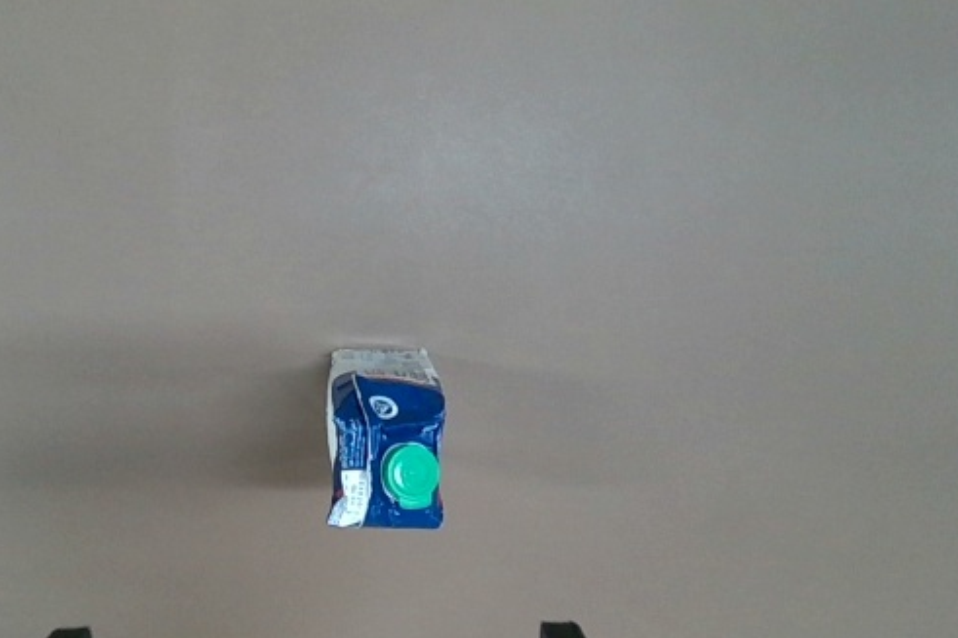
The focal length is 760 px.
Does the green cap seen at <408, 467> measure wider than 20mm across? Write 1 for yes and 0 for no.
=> 1
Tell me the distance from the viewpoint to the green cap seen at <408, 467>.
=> ~41.7cm
